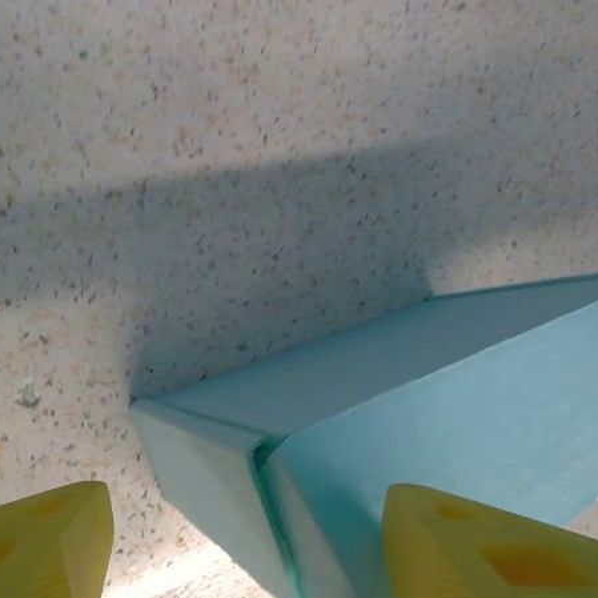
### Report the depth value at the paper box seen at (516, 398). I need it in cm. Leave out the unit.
12.4

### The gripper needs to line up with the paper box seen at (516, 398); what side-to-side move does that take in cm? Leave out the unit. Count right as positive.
6.5

